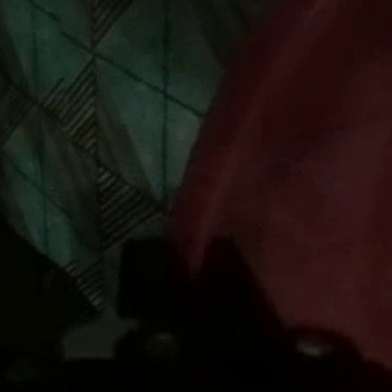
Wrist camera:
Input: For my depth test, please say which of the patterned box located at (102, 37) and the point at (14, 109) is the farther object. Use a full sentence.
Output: As for the patterned box located at (102, 37) and the point at (14, 109), the farther away is the point at (14, 109).
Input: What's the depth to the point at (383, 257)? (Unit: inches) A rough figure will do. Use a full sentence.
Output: From the lens, the point at (383, 257) is about 8 in away.
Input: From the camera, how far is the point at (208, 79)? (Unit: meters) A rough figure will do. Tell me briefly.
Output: The point at (208, 79) sits 0.19 m from the camera.
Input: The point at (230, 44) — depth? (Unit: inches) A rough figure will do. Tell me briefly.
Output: The point at (230, 44) sits 7 in from the camera.
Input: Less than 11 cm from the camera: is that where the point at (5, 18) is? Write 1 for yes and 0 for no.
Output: 0
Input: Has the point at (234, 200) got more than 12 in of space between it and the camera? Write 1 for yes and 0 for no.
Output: 0
